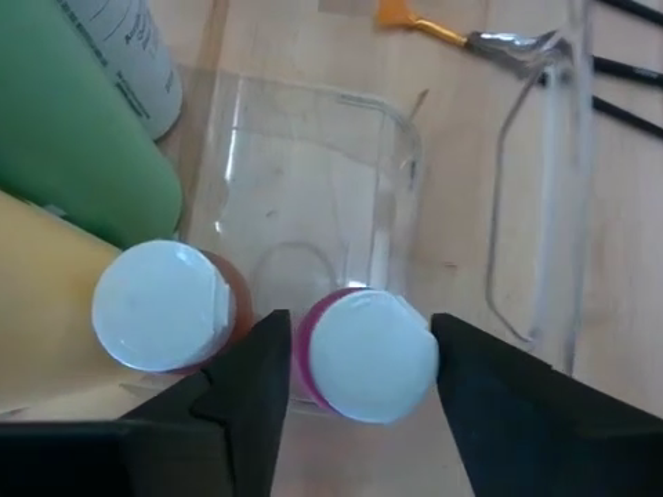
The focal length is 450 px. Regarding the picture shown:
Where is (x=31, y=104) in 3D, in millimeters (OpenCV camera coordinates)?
(-60, -29, 87)

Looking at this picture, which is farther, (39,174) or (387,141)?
(387,141)

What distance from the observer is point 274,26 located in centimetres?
22.2

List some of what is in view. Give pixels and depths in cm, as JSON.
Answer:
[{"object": "white cap", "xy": [368, 351], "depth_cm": 9.3}]

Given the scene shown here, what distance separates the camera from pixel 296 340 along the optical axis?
11.2 centimetres

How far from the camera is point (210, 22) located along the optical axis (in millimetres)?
219

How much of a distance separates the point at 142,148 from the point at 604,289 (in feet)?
0.672

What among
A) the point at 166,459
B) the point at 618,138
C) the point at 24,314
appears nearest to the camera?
the point at 166,459

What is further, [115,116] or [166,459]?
[115,116]

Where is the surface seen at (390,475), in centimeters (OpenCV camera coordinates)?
(2.4, 9.4, 18.4)

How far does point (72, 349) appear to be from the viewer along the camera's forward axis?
9.8 cm

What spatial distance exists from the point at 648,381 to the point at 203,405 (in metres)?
0.214

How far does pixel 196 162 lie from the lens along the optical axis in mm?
205

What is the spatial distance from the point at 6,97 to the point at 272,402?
7.6 centimetres

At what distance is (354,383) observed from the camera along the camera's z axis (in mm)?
91

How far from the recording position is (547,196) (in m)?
0.214

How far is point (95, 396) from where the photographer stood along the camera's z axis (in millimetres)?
181

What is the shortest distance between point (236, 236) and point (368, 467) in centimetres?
11.3
